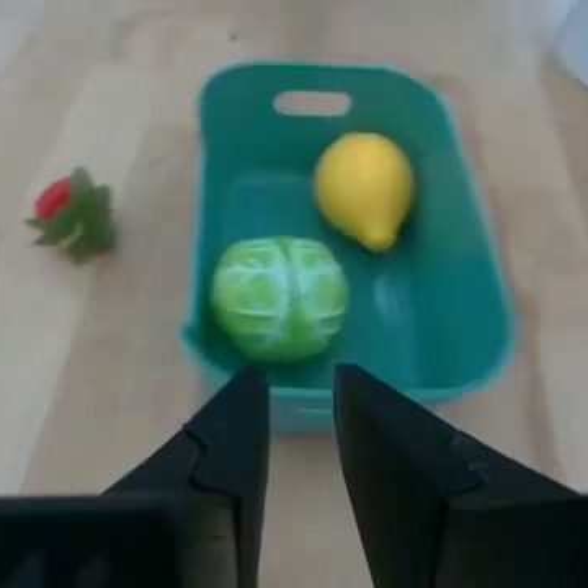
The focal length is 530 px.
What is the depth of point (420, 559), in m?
0.07
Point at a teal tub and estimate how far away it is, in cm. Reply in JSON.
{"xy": [425, 334], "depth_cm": 22.3}
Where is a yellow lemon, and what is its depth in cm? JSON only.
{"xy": [363, 170], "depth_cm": 22.6}
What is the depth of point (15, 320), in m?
0.23
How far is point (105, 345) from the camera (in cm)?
22.1
